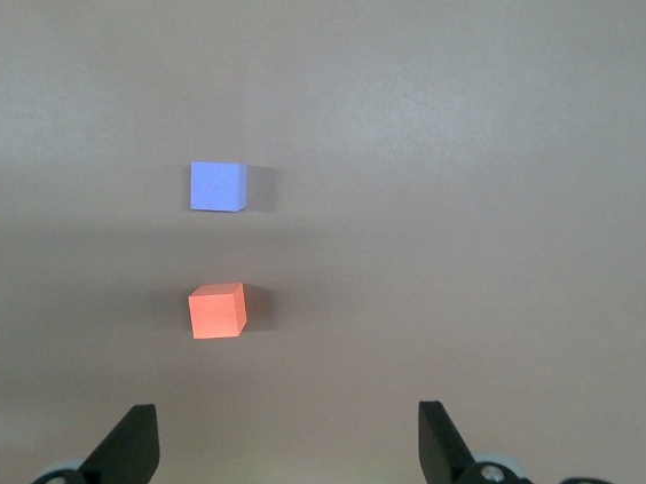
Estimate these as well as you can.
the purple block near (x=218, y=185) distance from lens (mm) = 555
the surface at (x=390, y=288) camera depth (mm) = 638
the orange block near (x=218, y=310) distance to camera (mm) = 589
